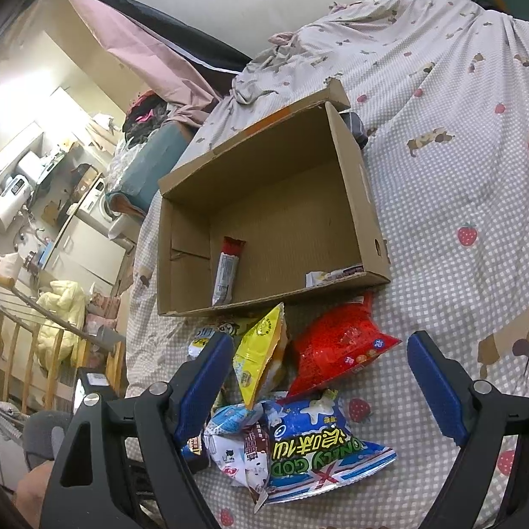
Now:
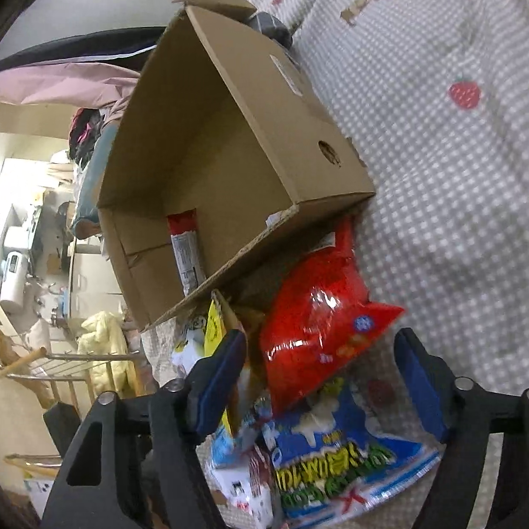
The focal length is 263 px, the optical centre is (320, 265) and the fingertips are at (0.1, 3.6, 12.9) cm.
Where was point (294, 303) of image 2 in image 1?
[332, 327]
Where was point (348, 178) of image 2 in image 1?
[383, 267]
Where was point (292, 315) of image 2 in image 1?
[330, 334]
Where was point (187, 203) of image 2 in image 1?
[237, 234]
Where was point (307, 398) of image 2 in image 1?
[319, 391]
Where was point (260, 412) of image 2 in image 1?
[277, 395]
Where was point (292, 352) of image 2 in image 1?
[325, 354]
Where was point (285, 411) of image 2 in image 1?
[302, 394]
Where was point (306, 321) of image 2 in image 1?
[341, 338]
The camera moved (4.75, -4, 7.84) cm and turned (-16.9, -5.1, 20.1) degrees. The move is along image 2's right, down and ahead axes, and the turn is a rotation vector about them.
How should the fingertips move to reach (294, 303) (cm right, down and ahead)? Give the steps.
In image 1: (332, 327)
Lens distortion: small
With the camera's turn undone = (332, 327) rotated by (16.9, 5.1, -20.1) degrees = (362, 238)
Parallax in x = 362 - 294 = 68 px
Pixels from centre = 362 - 320 = 42 px
Depth = (focal length × move right - pixels from centre × move ahead) / parallax = (263 × 4.75 - 42 × 7.84) / 68 = (1249.25 - 329.28) / 68 = 919.97 / 68 = 13.5 cm
Right of the camera = (x - centre x) × depth / focal length = (294 - 320) × 13.5 / 263 = -1.3 cm
Down from the camera = (y - centre y) × depth / focal length = (303 - 265) × 13.5 / 263 = 2.0 cm
From the fingertips = (right, down, depth) - fingertips = (-1.3, 2.0, 13.5) - (0.1, 3.6, 12.9) = (-1.4, -1.6, 0.6) cm
If I closed now, would that point be between the fingertips? maybe
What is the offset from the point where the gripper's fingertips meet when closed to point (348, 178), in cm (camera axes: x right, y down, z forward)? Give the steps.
In image 1: (383, 267)
Lens distortion: small
With the camera's turn undone = (383, 267) rotated by (16.9, 5.1, -20.1) degrees = (395, 159)
Parallax in x = 395 - 348 = 47 px
Pixels from centre = 395 - 320 = 75 px
Depth = (focal length × move right - pixels from centre × move ahead) / parallax = (263 × 4.75 - 75 × 7.84) / 47 = (1249.25 - 588) / 47 = 661.25 / 47 = 14.1 cm
Right of the camera ≈ 1.6 cm
Down from the camera ≈ -4.9 cm
From the fingertips = (right, down, depth) - fingertips = (1.6, -4.9, 14.1) - (0.1, 3.6, 12.9) = (1.5, -8.5, 1.2) cm
If I closed now, would that point be between the fingertips? no
